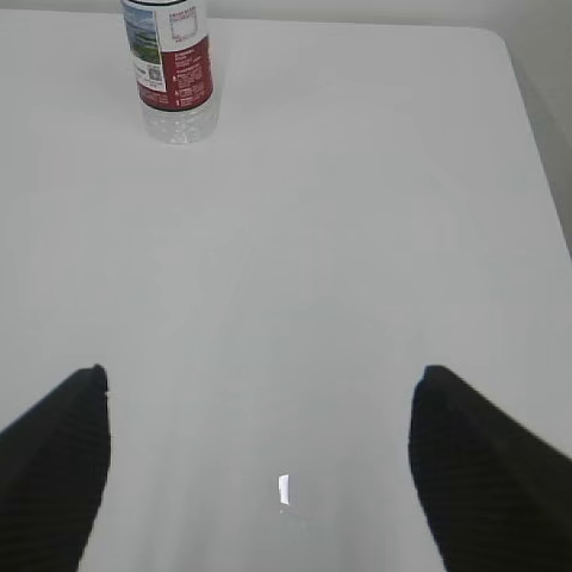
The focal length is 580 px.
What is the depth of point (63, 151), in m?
0.487
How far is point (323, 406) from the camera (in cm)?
35.2
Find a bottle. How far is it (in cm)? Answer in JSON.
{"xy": [168, 36], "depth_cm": 41.8}
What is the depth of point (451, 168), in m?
0.478
